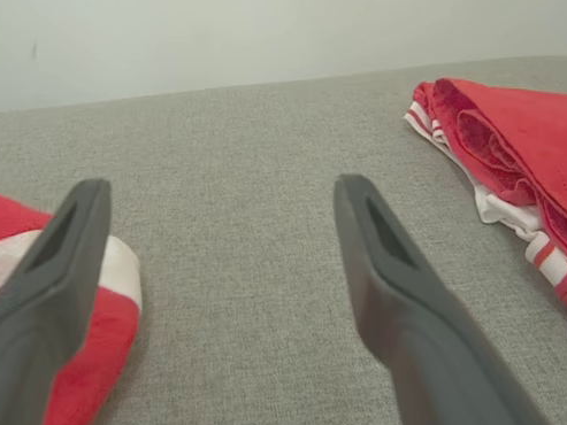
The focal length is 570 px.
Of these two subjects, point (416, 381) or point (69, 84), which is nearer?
point (416, 381)

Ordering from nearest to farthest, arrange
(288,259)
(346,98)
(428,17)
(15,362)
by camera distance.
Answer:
(15,362)
(288,259)
(346,98)
(428,17)

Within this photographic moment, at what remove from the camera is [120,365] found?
0.20m

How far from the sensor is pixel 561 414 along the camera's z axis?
0.654 feet

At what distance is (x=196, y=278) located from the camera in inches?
9.67

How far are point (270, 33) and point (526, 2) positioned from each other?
0.825ft

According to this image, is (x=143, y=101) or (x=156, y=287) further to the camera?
(x=143, y=101)

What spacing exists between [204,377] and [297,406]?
0.113ft

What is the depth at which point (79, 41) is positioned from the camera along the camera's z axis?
525mm

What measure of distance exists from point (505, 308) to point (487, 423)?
17.5cm

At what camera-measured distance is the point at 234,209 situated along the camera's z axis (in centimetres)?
28.3

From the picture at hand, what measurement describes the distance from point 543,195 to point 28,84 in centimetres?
49.1

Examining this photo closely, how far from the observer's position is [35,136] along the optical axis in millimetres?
364

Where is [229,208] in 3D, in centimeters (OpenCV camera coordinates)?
(-2.7, -0.2, 28.3)

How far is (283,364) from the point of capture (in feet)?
0.70

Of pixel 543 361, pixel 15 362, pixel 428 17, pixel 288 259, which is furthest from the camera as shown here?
pixel 428 17

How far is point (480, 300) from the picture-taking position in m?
0.23

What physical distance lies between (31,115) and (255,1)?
0.24 metres

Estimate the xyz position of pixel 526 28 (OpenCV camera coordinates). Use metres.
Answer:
(0.242, -0.184, 0.564)

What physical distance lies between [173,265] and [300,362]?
7.2cm

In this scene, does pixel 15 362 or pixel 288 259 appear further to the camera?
pixel 288 259

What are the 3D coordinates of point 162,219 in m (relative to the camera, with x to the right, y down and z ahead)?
(-0.059, 0.004, 0.276)

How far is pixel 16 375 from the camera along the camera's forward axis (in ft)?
0.23
